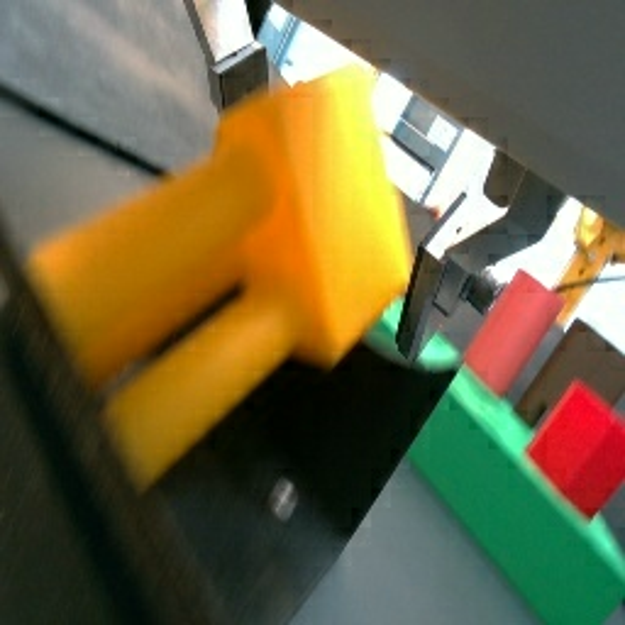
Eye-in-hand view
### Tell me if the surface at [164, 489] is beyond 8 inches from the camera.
Nope

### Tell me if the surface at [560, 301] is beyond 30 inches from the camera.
Nope

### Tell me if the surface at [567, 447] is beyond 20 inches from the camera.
Nope

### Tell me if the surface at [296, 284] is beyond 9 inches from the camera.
Nope

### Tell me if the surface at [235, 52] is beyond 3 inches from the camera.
Yep

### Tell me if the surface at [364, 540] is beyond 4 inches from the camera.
Yep

